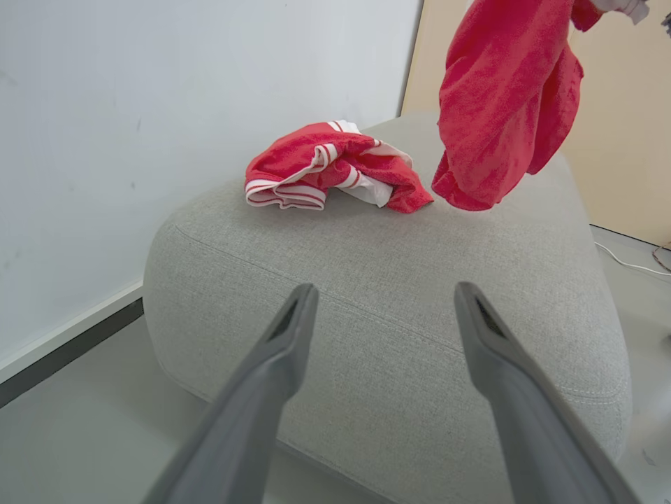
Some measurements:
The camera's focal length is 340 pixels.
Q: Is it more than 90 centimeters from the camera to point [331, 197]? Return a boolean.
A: False
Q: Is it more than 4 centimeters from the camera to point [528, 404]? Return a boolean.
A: True
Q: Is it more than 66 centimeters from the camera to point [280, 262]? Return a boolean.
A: False
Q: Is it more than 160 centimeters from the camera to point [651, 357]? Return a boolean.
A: False
